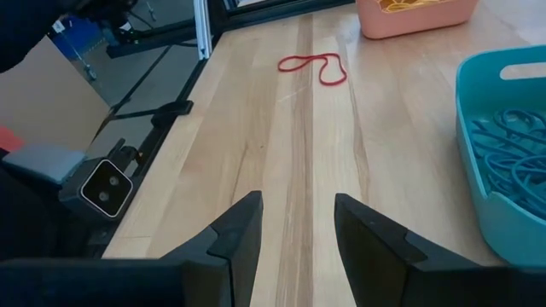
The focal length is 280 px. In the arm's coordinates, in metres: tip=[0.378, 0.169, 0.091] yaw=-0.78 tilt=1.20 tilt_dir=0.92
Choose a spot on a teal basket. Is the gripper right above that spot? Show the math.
Teal basket: pixel (513, 228)
Spot straight below the gripper: (338, 294)
Offset right in the picture ≈ 0.094 m
Offset up in the picture ≈ 0.009 m
Picture right, in the arm's axes = (cos(yaw), sin(yaw)) = (cos(-0.78), sin(-0.78)) = (0.711, -0.703)
Picture up, in the arm's axes = (-sin(yaw), cos(yaw)) = (0.703, 0.711)
Move = offset right × picture right + offset up × picture up = 0.094 × (0.711, -0.703) + 0.009 × (0.703, 0.711) = (0.073, -0.060) m
New position = tip + move = (0.378, 0.169) + (0.073, -0.060) = (0.451, 0.109) m
Distance to move = √(0.073² + (-0.060)²) = 0.094 m
Lined up (within 0.02 m)? 0.094 ≥ 0.02, so no
